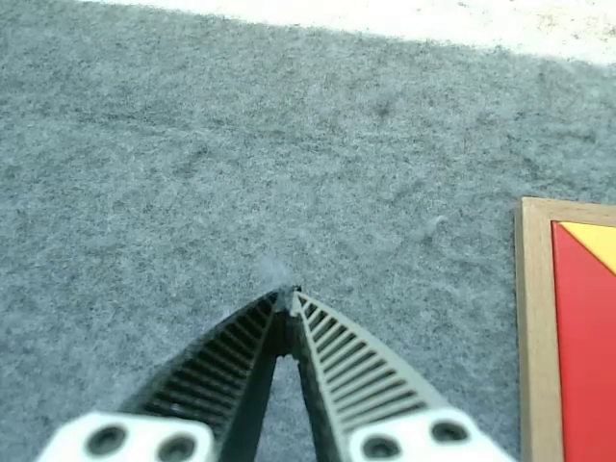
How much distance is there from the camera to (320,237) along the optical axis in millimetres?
179

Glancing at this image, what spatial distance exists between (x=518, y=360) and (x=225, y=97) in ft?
0.555

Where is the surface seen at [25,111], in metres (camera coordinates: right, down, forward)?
(-0.141, -0.061, 0.218)

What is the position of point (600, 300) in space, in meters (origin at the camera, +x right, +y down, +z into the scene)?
(0.102, 0.024, 0.152)

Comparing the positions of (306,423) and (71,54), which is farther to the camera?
(71,54)

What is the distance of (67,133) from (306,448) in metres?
0.179

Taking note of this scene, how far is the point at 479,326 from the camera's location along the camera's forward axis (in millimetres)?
160

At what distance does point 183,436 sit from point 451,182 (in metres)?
0.151

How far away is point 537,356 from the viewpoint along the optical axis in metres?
0.147

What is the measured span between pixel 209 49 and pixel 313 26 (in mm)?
55

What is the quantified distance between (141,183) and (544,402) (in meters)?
0.179

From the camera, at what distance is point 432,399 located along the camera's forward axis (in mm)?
79

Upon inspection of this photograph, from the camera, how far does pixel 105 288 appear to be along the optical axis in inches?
6.97

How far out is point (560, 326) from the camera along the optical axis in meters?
0.150

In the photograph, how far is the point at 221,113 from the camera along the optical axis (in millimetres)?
208

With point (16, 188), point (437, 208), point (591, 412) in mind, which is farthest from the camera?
point (16, 188)

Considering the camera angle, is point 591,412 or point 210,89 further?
point 210,89

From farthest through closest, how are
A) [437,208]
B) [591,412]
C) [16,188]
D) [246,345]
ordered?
[16,188] > [437,208] > [591,412] > [246,345]

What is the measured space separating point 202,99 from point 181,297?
0.099m

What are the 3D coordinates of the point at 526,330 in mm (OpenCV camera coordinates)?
(76, 34, 152)

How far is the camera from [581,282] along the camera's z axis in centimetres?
15.5

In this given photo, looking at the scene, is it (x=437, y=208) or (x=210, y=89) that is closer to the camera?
(x=437, y=208)

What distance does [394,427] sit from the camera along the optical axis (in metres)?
0.071
